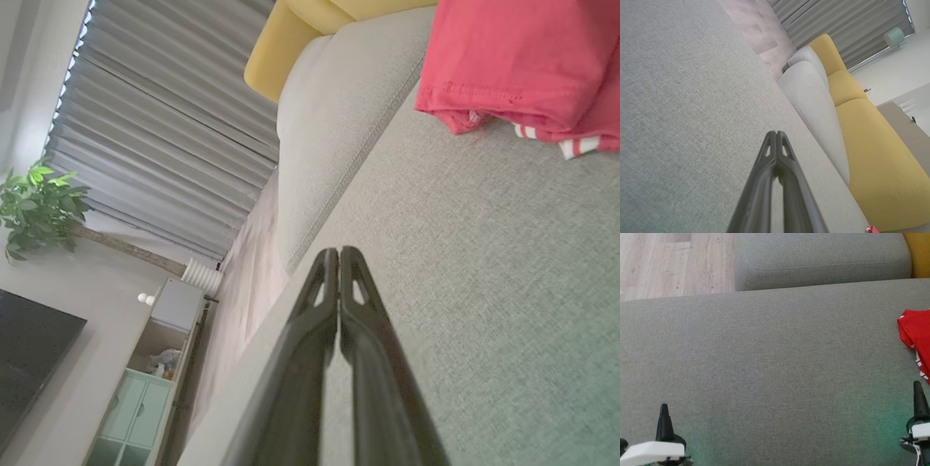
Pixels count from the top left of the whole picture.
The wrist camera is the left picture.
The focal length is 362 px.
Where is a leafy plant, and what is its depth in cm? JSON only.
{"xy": [37, 205], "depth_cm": 277.9}
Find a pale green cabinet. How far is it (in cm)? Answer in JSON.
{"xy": [151, 386], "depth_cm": 220.6}
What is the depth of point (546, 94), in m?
0.156
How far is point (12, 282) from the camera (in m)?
2.577
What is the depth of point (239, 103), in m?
3.431
